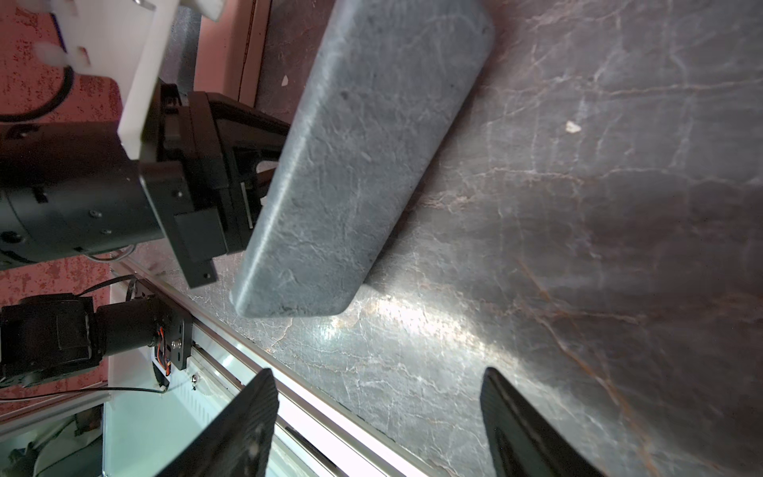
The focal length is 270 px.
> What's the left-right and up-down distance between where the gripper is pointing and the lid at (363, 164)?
0.7 cm left, then 5.9 cm up.
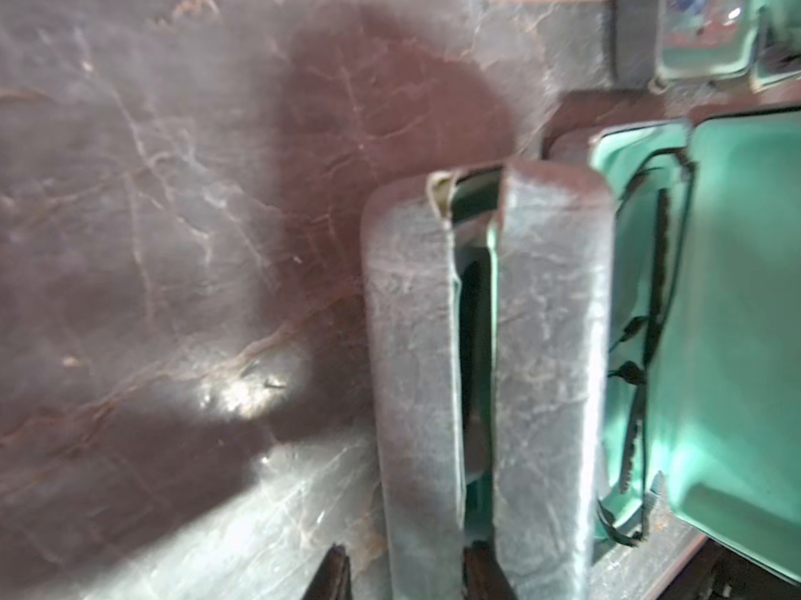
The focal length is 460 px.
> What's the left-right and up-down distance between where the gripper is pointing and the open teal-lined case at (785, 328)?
13.5 cm right, then 0.8 cm up.
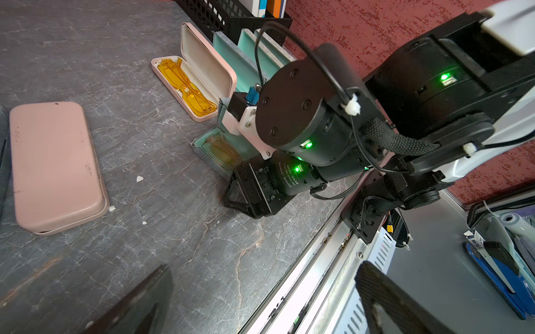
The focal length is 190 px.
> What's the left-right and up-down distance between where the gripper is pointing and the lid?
5.8 cm left, then 2.9 cm up.
